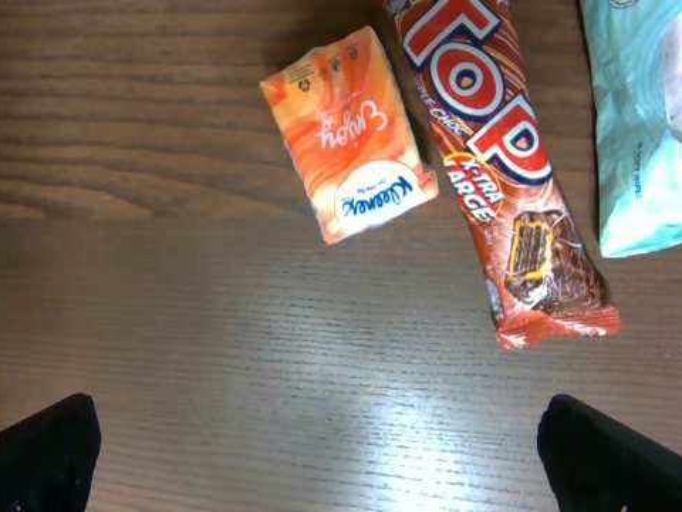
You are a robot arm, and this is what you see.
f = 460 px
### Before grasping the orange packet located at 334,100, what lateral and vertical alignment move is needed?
right: 7 mm, up: 47 mm

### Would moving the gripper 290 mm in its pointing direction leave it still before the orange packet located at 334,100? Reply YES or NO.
NO

